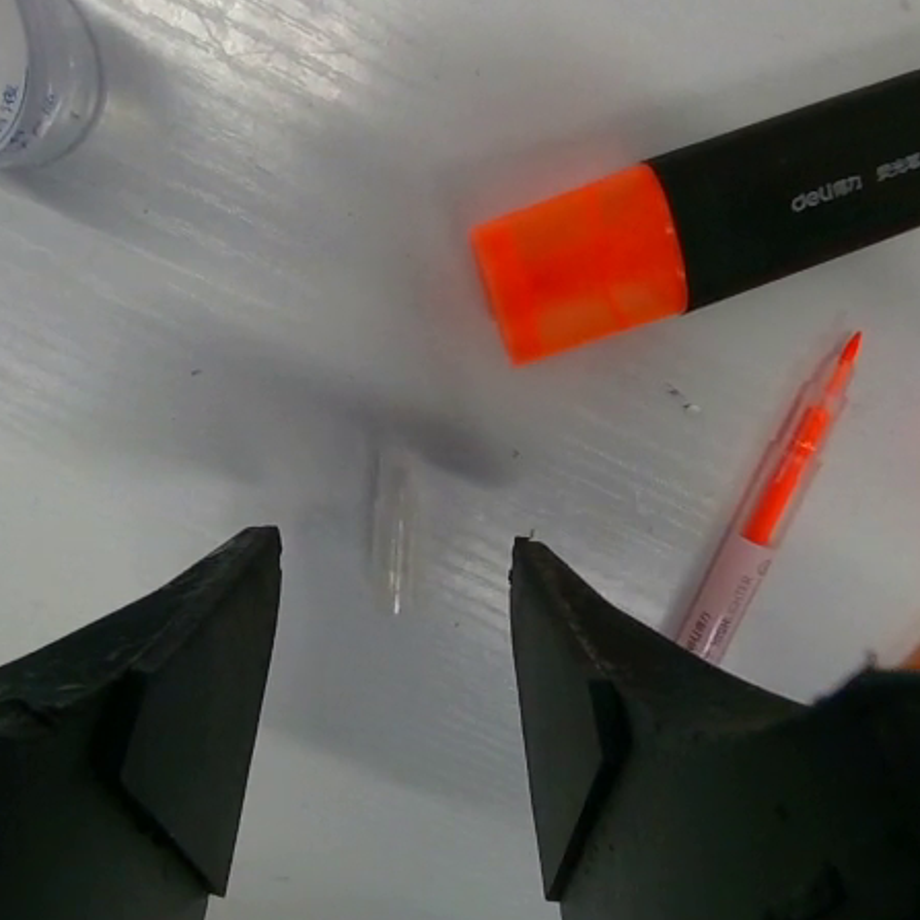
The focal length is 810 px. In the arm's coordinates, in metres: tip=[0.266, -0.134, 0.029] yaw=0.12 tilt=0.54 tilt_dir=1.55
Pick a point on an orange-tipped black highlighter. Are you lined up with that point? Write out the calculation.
Orange-tipped black highlighter: pixel (772, 200)
Going straight down, the gripper lands at: (385, 513)
Offset right in the picture ≈ 0.064 m
Offset up in the picture ≈ 0.062 m
Picture right, in the arm's axes = (cos(yaw), sin(yaw)) = (cos(0.12), sin(0.12)) = (0.993, 0.120)
Picture up, in the arm's axes = (-sin(yaw), cos(yaw)) = (-0.120, 0.993)
Move = offset right × picture right + offset up × picture up = 0.064 × (0.993, 0.120) + 0.062 × (-0.120, 0.993) = (0.056, 0.069) m
New position = tip + move = (0.266, -0.134) + (0.056, 0.069) = (0.322, -0.065) m
Length of the move = √(0.056² + 0.069²) = 0.089 m
Lined up (within 0.02 m)? 0.089 ≥ 0.02, so no
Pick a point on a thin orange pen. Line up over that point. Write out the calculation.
Thin orange pen: pixel (772, 494)
Going straight down, the gripper lands at: (385, 513)
Offset right in the picture ≈ 0.079 m
Offset up in the picture ≈ 0.004 m
Picture right, in the arm's axes = (cos(yaw), sin(yaw)) = (cos(0.12), sin(0.12)) = (0.993, 0.120)
Picture up, in the arm's axes = (-sin(yaw), cos(yaw)) = (-0.120, 0.993)
Move = offset right × picture right + offset up × picture up = 0.079 × (0.993, 0.120) + 0.004 × (-0.120, 0.993) = (0.078, 0.013) m
New position = tip + move = (0.266, -0.134) + (0.078, 0.013) = (0.344, -0.121) m
Length of the move = √(0.078² + 0.013²) = 0.079 m
Lined up before moving (within 0.02 m)? 0.079 ≥ 0.02, so no
